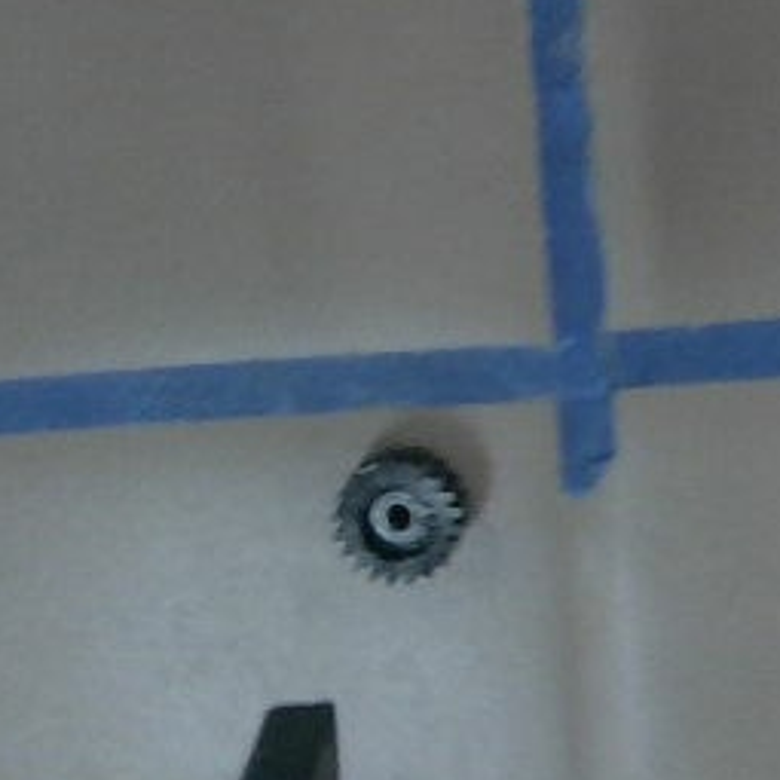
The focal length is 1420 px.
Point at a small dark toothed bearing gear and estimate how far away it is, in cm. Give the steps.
Pixel: (402, 506)
Edges: (366, 571), (435, 456)
Size in the image = √((435 - 366)² + (571 - 456)²) = 134 px
Physical size ≈ 2.4 cm
Distance from the camera = focal length × physical size / size in the image = 1420 × 2.4 / 134 = 25.4 cm
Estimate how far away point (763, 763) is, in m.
0.24
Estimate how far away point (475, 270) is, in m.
0.24
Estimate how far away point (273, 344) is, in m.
0.25
